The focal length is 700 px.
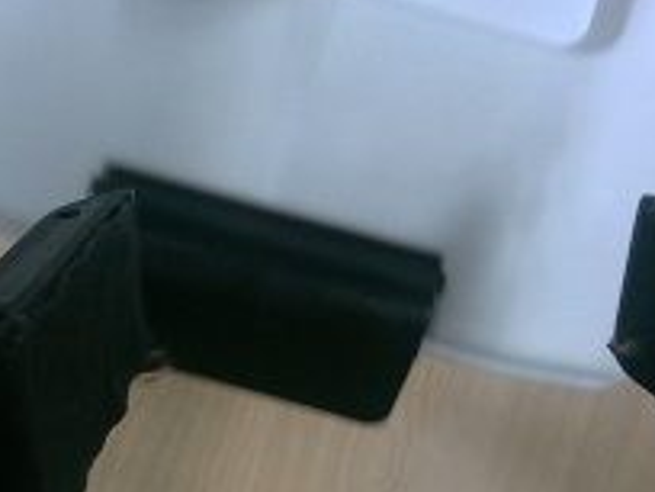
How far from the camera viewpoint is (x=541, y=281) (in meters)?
0.141

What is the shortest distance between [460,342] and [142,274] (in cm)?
6.4

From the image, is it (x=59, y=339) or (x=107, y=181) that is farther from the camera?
(x=107, y=181)

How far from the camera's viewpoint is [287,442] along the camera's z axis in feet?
0.972

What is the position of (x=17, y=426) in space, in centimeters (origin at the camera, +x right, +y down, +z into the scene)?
(-3.0, 1.8, 6.9)

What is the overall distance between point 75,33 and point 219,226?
0.153 ft

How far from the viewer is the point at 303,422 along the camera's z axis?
0.968ft

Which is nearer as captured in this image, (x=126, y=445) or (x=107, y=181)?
(x=107, y=181)

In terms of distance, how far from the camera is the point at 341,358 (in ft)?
0.454

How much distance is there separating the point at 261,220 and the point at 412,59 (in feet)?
0.140

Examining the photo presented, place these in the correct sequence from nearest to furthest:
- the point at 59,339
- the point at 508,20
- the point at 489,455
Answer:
the point at 59,339
the point at 508,20
the point at 489,455

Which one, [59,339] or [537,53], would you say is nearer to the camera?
[59,339]

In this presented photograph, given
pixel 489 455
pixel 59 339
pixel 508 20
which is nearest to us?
pixel 59 339

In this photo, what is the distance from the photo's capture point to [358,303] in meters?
0.133

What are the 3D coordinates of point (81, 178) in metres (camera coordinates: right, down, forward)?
(-0.049, -0.013, 0.137)

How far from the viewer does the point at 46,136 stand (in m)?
0.135

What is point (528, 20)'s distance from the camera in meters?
0.134

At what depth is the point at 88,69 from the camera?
5.24 inches

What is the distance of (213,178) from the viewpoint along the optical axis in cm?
13.6

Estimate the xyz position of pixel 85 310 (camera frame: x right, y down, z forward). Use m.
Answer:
(-0.028, 0.007, 0.081)

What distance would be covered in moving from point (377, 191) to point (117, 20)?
6.0 cm

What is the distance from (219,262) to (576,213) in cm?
7.1
